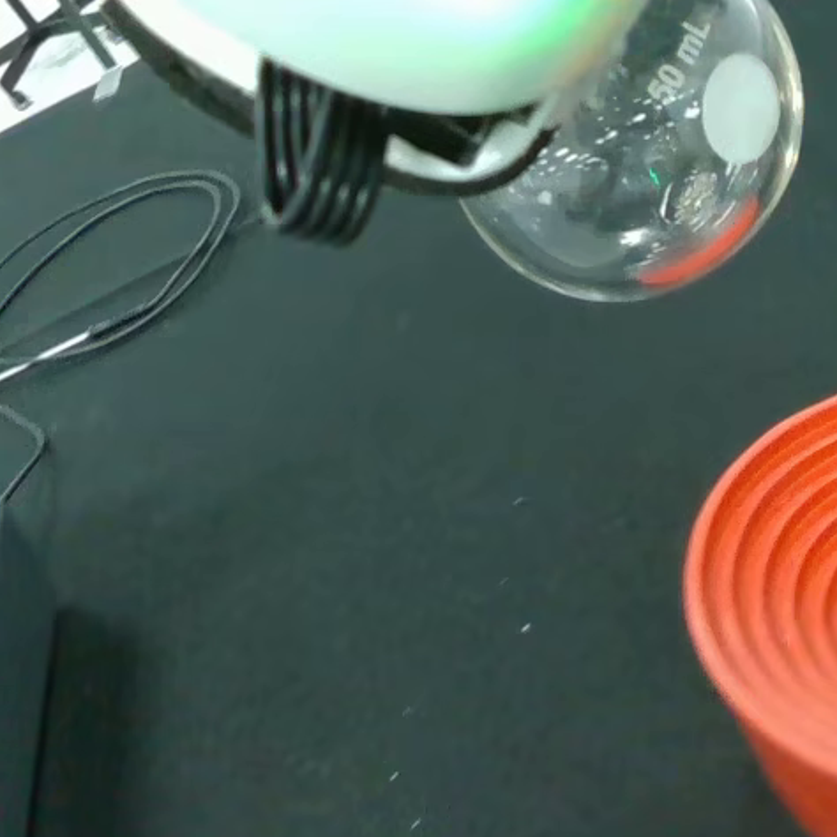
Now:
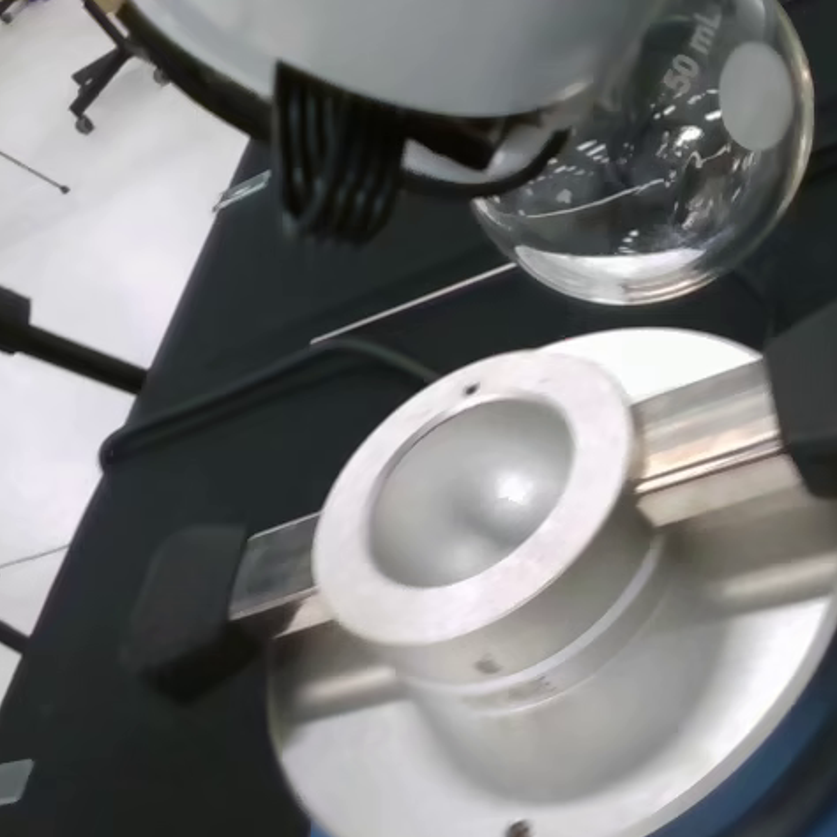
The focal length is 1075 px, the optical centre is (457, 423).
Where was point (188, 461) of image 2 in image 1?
out of view
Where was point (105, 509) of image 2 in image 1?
out of view
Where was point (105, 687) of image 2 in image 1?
out of view
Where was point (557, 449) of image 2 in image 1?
out of view
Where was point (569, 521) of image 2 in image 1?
out of view
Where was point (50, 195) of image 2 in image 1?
out of view
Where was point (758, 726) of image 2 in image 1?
out of view
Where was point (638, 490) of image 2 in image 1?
out of view
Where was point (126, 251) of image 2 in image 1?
out of view
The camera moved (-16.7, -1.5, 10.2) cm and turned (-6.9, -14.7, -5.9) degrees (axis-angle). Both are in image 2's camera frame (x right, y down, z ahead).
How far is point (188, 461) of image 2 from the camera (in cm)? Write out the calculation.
Same point in image 1: out of view, so can't triangulate
Depth by eye ≈ 53.9 cm
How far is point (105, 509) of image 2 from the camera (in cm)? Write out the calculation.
Same point in image 1: out of view, so can't triangulate
Depth by eye ≈ 55.2 cm
